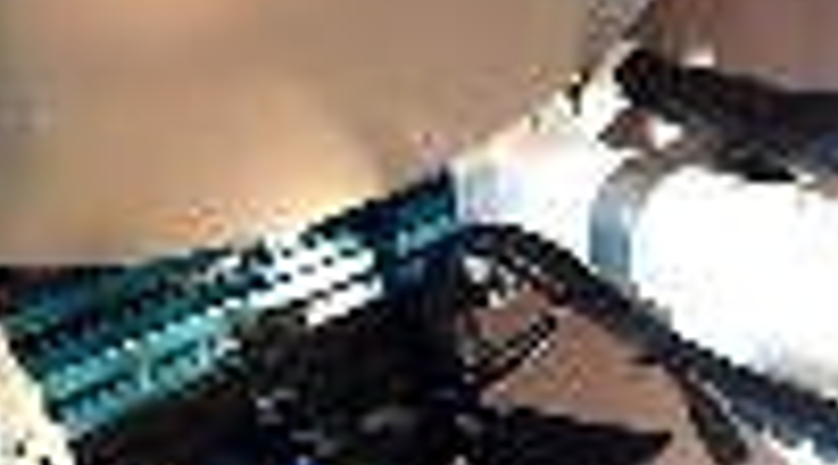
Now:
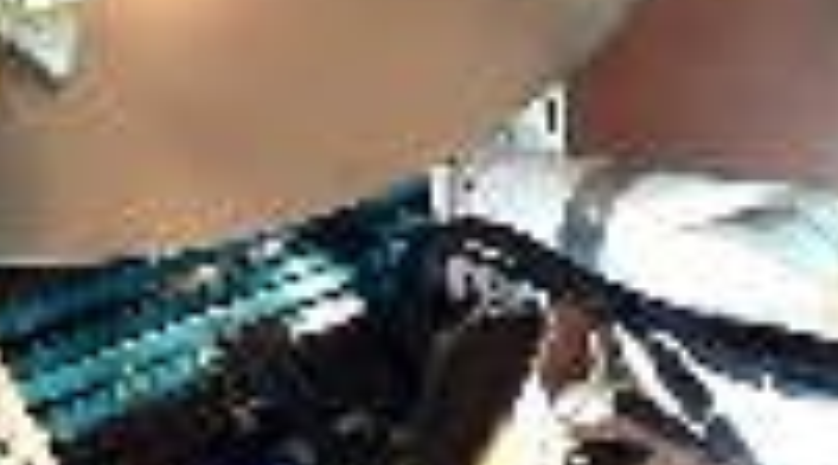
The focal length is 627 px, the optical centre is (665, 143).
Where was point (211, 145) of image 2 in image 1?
[234, 143]
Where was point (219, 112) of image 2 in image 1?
[242, 108]
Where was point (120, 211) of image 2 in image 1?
[139, 214]
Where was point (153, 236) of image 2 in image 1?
[173, 239]
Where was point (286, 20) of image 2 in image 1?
[312, 11]
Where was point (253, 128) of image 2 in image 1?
[277, 124]
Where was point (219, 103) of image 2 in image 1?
[242, 99]
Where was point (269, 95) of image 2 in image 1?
[294, 89]
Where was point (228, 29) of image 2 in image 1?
[250, 21]
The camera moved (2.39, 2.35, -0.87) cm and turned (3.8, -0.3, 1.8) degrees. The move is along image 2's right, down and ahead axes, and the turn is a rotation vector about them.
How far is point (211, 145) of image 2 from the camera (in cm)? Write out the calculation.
Same point in image 1: (234, 143)
Lens distortion: too large to triangulate
Depth: about 27.9 cm
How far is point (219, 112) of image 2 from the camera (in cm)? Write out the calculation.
Same point in image 1: (242, 108)
Lens distortion: too large to triangulate
Depth: about 28.0 cm
